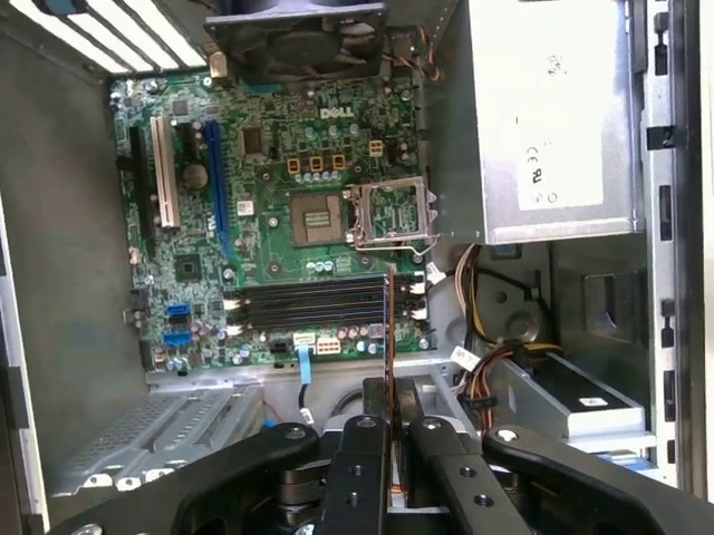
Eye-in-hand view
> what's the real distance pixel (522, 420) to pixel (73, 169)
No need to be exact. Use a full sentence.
The distance separating pixel (522, 420) and pixel (73, 169) is roughly 0.36 m.
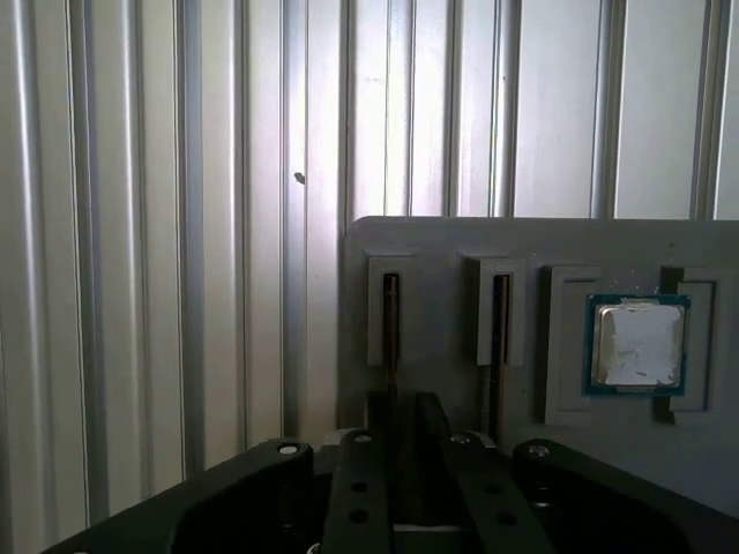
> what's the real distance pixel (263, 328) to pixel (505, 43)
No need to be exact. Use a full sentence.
The distance separating pixel (263, 328) and pixel (505, 43) is roughly 0.14 m.
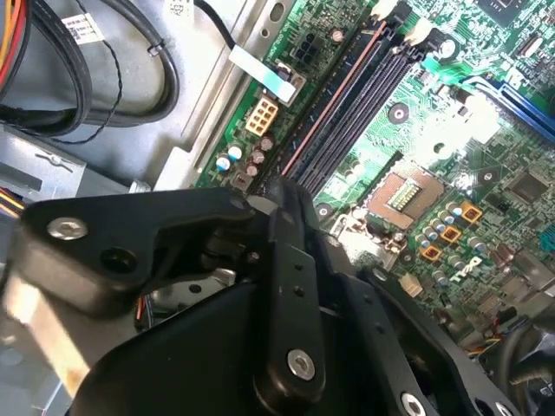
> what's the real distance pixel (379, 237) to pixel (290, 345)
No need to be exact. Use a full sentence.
The distance separating pixel (379, 237) and pixel (290, 345) is roughly 0.18 m.
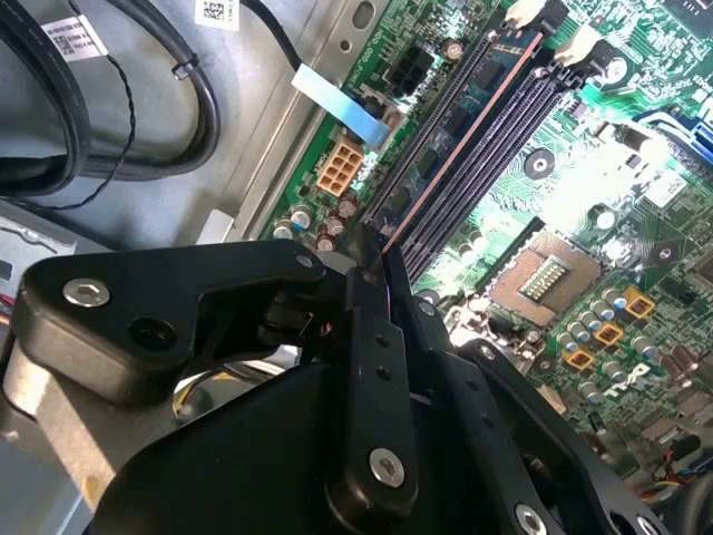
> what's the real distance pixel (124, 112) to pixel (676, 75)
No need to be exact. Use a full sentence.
The distance separating pixel (124, 112) and pixel (676, 75) is roughly 0.21 m.
